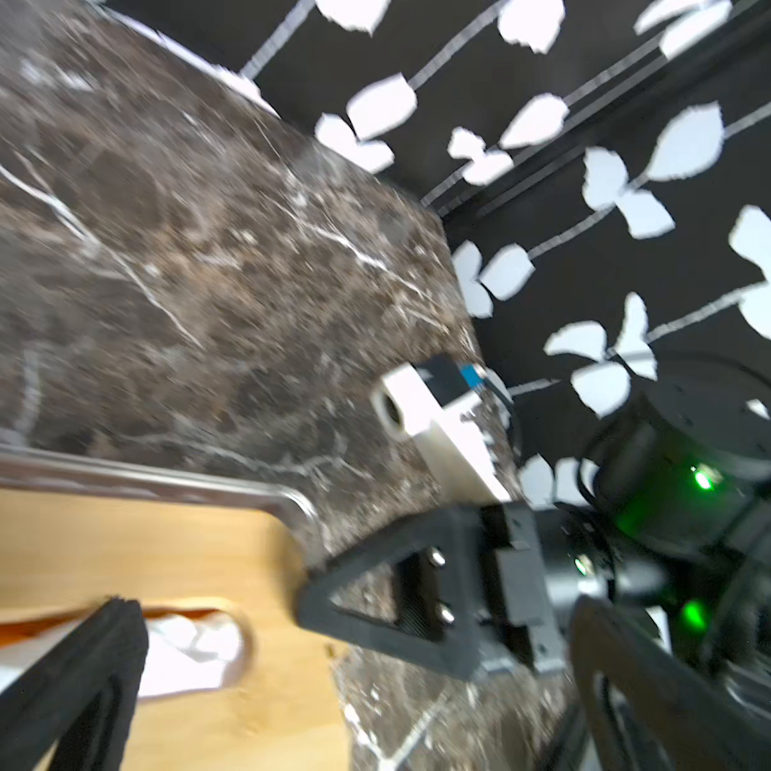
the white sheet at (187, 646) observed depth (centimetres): 15.7
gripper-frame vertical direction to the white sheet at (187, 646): down
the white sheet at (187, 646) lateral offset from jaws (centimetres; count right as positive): -6.2
